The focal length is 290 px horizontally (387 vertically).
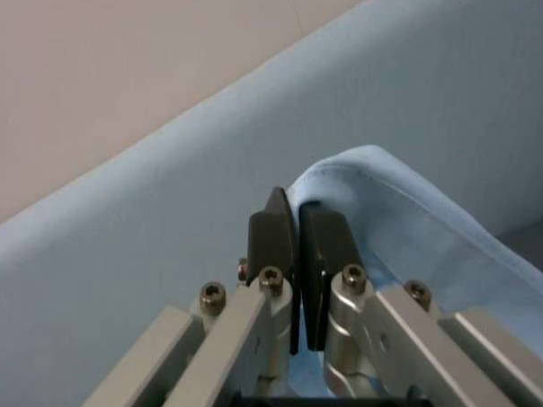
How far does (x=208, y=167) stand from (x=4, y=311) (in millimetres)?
459

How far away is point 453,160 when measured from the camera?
485 mm

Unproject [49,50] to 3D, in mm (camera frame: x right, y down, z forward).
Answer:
(-368, -190, 470)

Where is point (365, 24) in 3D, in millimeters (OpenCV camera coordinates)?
(135, -194, 429)

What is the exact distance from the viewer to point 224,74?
19.04 inches

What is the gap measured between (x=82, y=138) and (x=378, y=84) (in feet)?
1.660

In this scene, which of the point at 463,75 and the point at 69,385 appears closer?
the point at 463,75

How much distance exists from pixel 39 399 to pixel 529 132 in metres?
1.027

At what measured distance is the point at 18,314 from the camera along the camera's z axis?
0.540m

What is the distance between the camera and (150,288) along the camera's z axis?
54.2 centimetres

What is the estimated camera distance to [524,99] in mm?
455

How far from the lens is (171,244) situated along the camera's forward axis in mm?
513

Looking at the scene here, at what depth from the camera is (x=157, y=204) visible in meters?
0.489

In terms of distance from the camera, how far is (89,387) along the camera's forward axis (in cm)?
61.7

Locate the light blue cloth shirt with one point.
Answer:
(400, 198)

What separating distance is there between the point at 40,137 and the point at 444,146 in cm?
69.8
